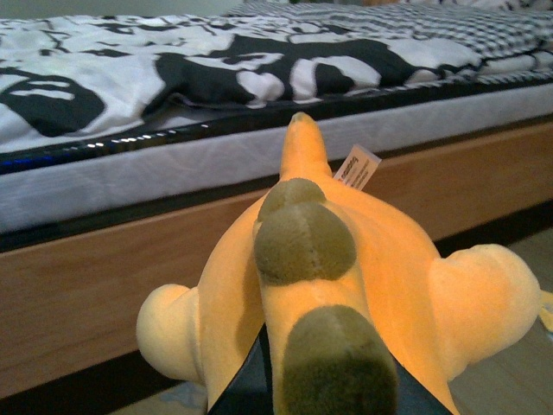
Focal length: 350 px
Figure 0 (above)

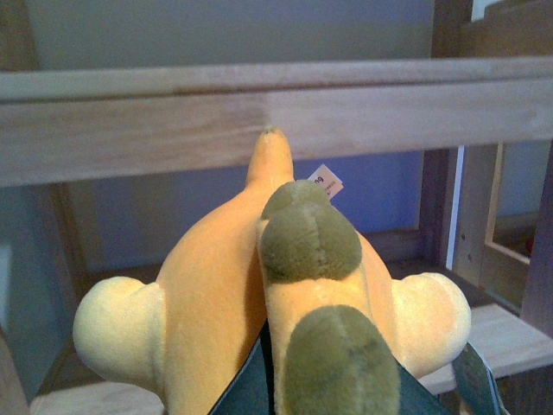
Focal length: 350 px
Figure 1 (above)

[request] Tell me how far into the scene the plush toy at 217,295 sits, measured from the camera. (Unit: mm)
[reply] 120 millimetres, roughly.
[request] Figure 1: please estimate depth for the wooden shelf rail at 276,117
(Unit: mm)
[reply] It's about 263 millimetres away.
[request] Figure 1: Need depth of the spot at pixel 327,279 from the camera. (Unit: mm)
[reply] I'd estimate 74 millimetres.
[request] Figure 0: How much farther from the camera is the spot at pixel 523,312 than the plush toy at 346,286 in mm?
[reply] 69 millimetres behind.
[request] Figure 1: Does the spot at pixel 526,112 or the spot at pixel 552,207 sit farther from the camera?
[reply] The spot at pixel 552,207 is more distant.
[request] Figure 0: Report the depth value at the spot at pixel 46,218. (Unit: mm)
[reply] I'd say 314 millimetres.
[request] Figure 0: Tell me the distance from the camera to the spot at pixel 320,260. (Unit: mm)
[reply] About 68 millimetres.
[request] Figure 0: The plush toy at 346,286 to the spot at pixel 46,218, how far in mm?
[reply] Somewhere around 333 millimetres.
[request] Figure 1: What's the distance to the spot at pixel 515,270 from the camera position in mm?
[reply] It's 558 millimetres away.
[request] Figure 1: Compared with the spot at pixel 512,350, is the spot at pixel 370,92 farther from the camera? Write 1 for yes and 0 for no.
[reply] 0
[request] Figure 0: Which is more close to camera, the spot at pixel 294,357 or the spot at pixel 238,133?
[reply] The spot at pixel 294,357 is the nearer one.
